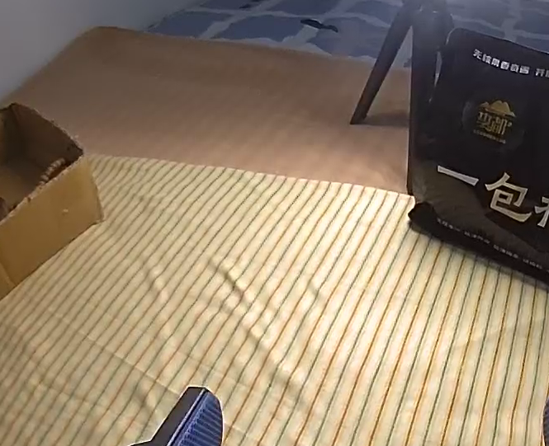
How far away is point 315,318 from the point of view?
31.4cm

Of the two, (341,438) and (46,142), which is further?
(46,142)

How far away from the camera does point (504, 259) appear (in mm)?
335

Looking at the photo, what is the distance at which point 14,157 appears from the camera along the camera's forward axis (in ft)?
1.539

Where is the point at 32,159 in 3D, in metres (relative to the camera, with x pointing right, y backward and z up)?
(-0.243, -0.462, 0.065)

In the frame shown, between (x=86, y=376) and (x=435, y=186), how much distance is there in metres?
0.264

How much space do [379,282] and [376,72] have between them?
22.0 centimetres

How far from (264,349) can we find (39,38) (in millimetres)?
593

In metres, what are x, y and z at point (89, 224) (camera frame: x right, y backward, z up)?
(-0.152, -0.397, 0.001)

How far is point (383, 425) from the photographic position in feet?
0.832

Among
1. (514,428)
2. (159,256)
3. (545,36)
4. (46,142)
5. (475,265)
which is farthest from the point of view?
(545,36)

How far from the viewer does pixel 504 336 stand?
11.30 inches

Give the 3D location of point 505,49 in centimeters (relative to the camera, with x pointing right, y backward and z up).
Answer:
(14.3, -28.9, 11.6)

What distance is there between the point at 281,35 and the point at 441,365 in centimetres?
56.9

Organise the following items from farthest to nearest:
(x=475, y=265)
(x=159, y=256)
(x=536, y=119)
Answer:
(x=159, y=256) → (x=475, y=265) → (x=536, y=119)

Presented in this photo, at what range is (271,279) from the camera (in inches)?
13.58

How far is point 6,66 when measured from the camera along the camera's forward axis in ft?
1.996

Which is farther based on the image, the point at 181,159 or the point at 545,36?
the point at 545,36

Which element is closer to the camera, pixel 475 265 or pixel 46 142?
pixel 475 265

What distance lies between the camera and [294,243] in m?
0.366

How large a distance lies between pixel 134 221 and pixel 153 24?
0.584 metres

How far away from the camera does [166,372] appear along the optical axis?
29.1 centimetres
